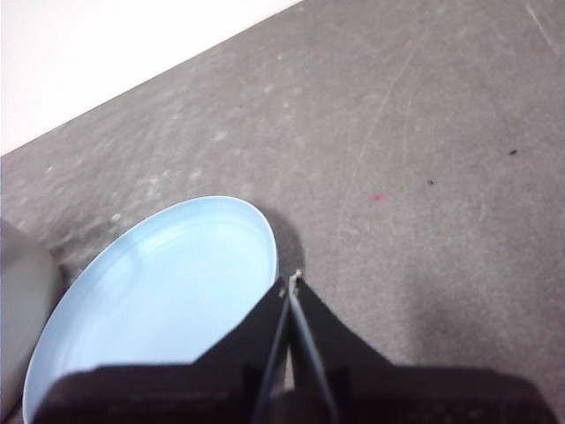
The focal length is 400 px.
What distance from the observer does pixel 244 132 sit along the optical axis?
1.435 feet

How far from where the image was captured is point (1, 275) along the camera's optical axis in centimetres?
27.8

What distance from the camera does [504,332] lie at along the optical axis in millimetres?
186

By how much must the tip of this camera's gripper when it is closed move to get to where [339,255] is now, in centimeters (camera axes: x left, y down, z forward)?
(-3.3, 0.4, 12.7)

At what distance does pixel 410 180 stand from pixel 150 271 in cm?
22.2

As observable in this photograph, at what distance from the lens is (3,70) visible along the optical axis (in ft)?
2.46

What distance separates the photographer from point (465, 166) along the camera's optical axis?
26.4cm

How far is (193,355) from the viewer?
0.26 metres

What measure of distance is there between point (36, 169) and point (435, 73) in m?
0.66

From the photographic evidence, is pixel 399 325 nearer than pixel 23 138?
Yes

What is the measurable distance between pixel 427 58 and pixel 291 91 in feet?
0.49

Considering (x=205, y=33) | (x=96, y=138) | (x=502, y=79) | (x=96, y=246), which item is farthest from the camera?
(x=205, y=33)

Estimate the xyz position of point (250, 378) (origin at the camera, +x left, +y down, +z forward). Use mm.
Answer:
(6, 26, 63)

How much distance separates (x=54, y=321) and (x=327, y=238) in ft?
0.72

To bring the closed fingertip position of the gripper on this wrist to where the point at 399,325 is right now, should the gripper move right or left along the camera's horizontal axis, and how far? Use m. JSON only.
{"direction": "right", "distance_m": 0.058}

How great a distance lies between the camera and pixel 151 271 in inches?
13.24

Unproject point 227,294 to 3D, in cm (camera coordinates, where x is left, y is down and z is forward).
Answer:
(4.4, 5.9, 28.0)

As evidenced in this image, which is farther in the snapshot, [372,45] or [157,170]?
[157,170]

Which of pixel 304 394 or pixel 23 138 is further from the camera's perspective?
pixel 23 138

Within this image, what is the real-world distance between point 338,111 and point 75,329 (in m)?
0.29

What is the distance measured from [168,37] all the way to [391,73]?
49.5 centimetres

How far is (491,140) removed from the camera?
0.885 feet

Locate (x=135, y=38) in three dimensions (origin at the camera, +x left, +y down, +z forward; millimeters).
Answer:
(277, -310, 719)

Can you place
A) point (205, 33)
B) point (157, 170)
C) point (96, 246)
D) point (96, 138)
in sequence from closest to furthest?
point (96, 246) → point (157, 170) → point (96, 138) → point (205, 33)

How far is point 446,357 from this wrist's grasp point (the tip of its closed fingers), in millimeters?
103

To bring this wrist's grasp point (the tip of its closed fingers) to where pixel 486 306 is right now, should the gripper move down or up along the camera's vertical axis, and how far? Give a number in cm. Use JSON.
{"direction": "down", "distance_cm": 2.1}

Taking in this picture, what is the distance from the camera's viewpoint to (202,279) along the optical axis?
302 mm
